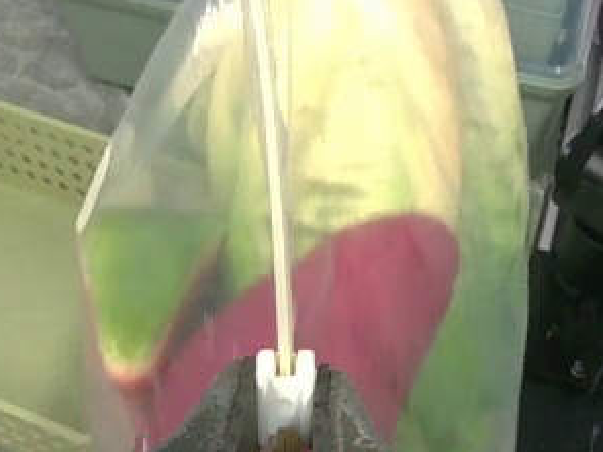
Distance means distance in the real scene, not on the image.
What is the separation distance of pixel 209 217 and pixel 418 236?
44mm

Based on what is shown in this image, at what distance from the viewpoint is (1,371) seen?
58.6 cm

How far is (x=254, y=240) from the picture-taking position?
16.6cm

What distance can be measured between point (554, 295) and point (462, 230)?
43.4 centimetres

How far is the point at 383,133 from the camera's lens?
0.593ft

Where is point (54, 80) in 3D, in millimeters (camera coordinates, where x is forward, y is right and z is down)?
(795, -218, -127)

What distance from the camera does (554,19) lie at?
61.5 cm

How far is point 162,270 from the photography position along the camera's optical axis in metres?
0.180

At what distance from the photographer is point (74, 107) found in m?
0.773

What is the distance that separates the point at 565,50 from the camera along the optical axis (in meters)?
0.629

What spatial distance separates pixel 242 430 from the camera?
11.2cm

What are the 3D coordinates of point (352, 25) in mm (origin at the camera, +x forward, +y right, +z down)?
(180, 10, -40)

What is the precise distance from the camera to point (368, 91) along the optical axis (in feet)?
0.591

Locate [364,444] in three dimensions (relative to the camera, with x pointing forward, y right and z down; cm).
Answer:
(10.5, 0.8, 2.6)

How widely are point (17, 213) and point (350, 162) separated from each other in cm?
55.3

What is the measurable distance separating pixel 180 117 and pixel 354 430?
0.286 feet
